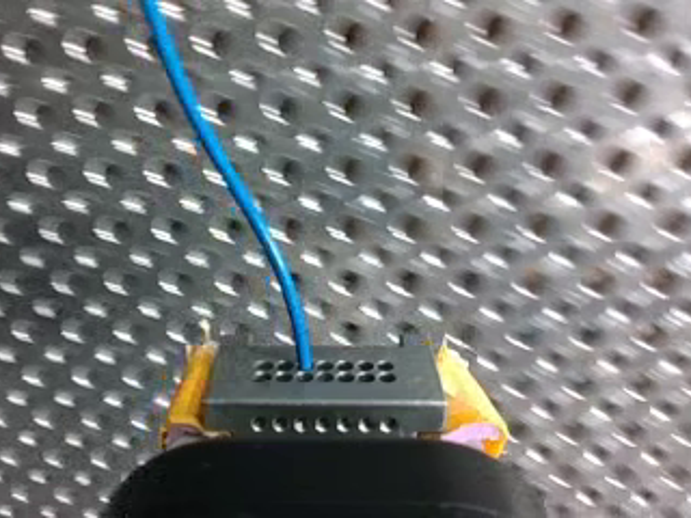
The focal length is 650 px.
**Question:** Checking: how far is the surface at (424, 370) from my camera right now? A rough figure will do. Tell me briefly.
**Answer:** The distance from the camera to the surface at (424, 370) is 13 cm.

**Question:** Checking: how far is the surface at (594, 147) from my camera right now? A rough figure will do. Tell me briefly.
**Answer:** The distance from the camera to the surface at (594, 147) is 20 cm.

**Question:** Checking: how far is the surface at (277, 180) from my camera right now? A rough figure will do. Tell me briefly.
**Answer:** The distance from the camera to the surface at (277, 180) is 21 cm.

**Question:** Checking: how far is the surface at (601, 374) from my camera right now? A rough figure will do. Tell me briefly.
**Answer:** The distance from the camera to the surface at (601, 374) is 23 cm.

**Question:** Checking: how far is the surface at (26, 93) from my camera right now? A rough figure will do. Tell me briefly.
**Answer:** The distance from the camera to the surface at (26, 93) is 20 cm.

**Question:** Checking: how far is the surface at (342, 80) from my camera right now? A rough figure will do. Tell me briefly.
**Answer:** The distance from the camera to the surface at (342, 80) is 20 cm.

